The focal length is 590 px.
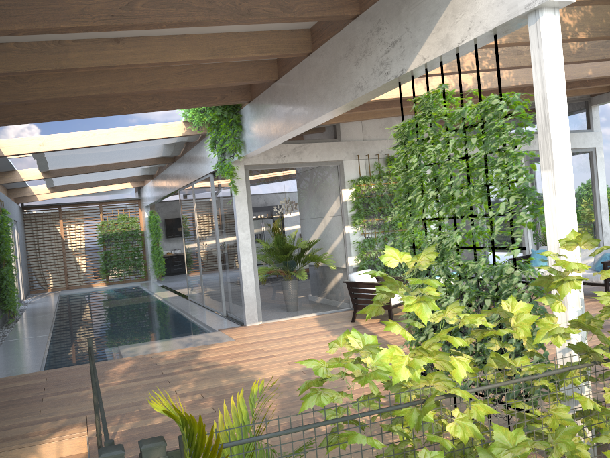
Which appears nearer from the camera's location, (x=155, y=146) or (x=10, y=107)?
(x=10, y=107)

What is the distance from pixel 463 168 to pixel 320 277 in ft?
21.0

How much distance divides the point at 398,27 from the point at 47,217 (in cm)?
1970

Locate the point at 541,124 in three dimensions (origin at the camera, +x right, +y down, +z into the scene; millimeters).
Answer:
(1374, -608, 3476)

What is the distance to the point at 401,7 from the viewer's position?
464cm

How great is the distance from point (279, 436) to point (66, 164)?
12096mm

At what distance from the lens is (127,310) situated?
1403 centimetres

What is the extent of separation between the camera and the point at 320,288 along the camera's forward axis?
10.3m

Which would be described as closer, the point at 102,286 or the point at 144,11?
the point at 144,11

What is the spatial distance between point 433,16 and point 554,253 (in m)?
2.16

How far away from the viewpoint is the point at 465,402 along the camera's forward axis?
2.50m

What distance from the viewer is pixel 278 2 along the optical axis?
5037 mm

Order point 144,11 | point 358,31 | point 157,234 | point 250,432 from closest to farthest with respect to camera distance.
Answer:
point 250,432 → point 144,11 → point 358,31 → point 157,234

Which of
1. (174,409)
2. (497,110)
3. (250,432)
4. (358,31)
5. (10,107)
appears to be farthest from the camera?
(10,107)

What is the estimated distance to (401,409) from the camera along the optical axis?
2.39 metres

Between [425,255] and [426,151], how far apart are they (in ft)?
7.25

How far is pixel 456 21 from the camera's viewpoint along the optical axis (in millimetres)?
4033

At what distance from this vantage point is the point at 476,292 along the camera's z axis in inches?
167

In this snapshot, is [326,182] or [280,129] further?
[326,182]

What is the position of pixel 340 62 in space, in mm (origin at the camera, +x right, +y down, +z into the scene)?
(338, -1599, 5724)

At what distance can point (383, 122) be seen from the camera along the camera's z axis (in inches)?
427

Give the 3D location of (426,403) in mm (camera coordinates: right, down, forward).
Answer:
(481, 689, 2357)

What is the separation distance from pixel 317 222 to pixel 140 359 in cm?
392
